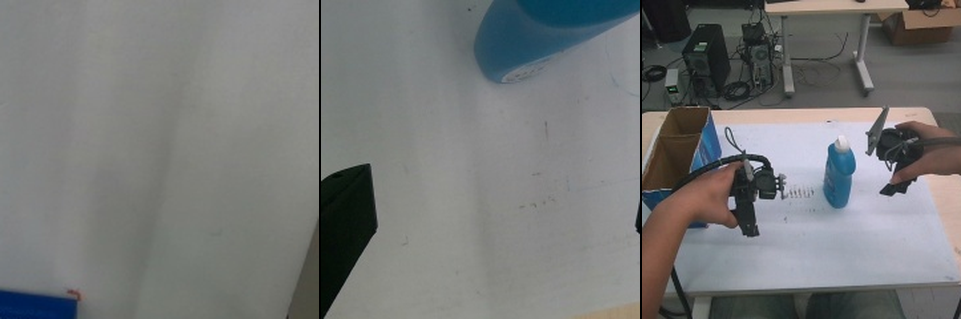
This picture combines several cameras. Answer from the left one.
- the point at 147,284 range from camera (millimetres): 230
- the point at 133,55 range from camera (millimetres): 183
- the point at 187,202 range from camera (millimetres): 213
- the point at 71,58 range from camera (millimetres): 181
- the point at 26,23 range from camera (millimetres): 173
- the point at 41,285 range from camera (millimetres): 225
